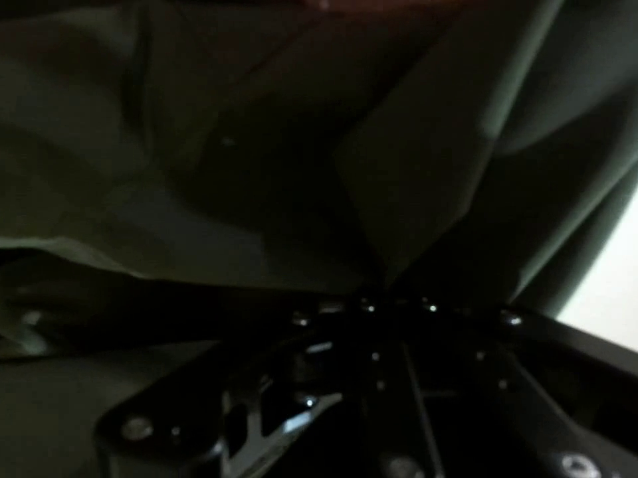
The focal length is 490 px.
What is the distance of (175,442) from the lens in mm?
83

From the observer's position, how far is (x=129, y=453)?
78mm

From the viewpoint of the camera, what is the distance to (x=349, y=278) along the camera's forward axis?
6.23 inches

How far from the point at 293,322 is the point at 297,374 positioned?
0.52 inches

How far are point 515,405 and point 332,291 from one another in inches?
3.12

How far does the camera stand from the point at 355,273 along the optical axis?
0.16m

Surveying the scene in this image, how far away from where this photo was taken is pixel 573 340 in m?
0.12

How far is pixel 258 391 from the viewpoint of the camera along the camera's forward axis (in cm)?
10.7

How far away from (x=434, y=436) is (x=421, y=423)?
0.036ft

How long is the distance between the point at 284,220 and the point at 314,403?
6.3cm

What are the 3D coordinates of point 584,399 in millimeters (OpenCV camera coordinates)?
(58, 35, 111)

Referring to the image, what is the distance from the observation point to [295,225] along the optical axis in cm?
16.3

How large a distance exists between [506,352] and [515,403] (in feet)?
0.06

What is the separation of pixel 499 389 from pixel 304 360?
4.6cm

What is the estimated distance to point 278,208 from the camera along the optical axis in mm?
163

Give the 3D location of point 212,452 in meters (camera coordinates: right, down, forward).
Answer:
(-0.019, 0.037, 0.084)

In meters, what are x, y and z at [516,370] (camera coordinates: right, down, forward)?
(0.038, 0.025, 0.097)

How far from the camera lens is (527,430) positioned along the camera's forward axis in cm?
7.8
